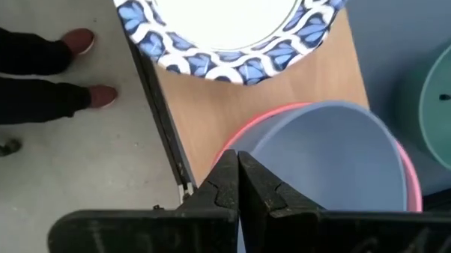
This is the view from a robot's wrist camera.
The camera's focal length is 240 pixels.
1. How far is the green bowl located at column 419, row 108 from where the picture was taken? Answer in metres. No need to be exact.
I'd say 0.23 meters.
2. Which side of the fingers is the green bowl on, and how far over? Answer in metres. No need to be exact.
0.19 meters right or so.
